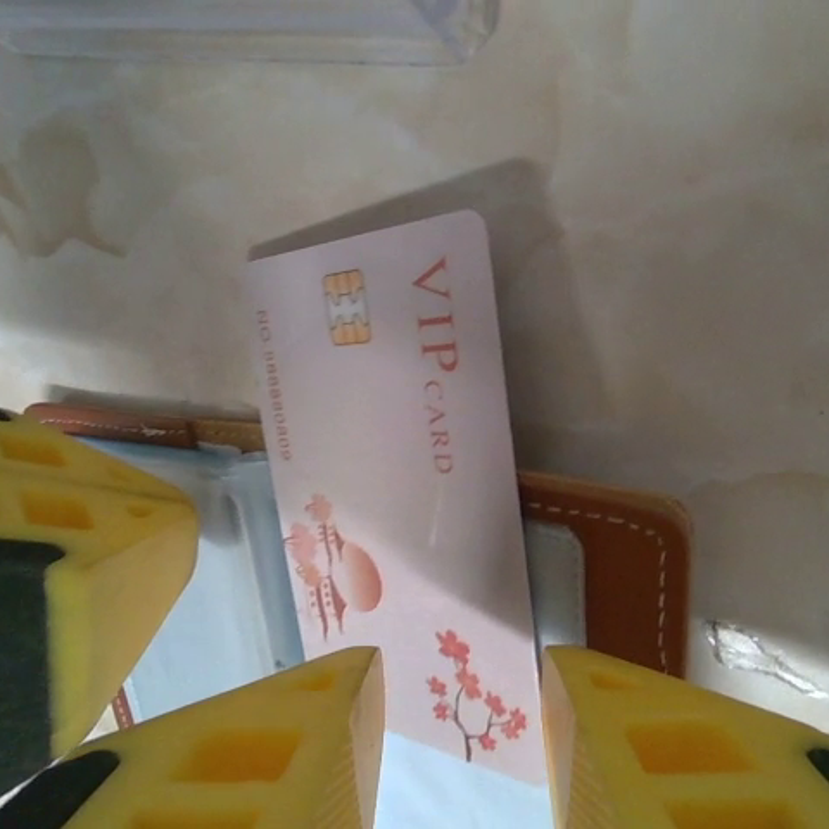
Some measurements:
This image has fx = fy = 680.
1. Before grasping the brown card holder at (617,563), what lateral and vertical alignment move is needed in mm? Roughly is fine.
Right: 20mm, then up: 16mm.
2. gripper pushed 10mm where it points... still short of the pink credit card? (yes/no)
Yes.
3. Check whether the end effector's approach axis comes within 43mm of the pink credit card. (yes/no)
Yes.
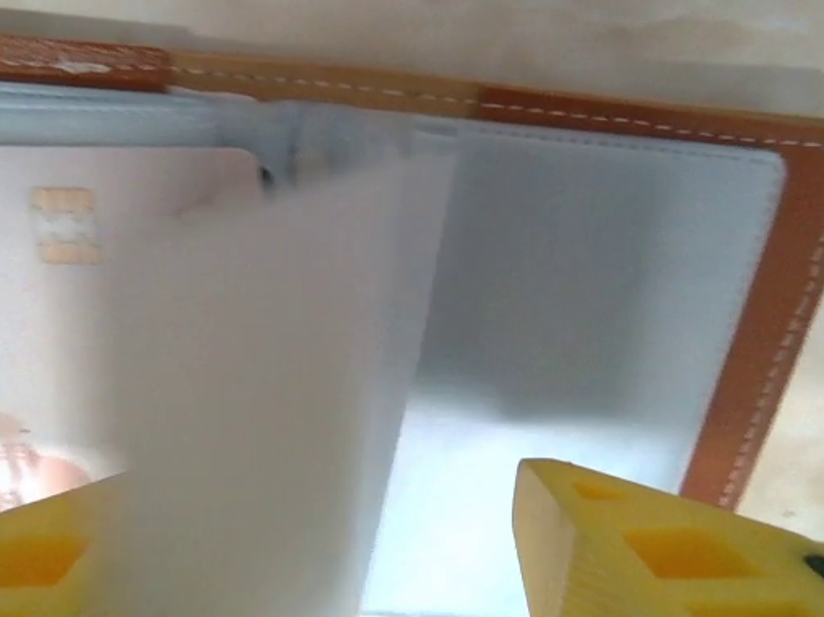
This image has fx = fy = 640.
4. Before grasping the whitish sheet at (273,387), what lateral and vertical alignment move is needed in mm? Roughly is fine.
Left: 14mm, then up: 6mm.
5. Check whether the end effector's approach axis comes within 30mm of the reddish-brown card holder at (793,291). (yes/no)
No.
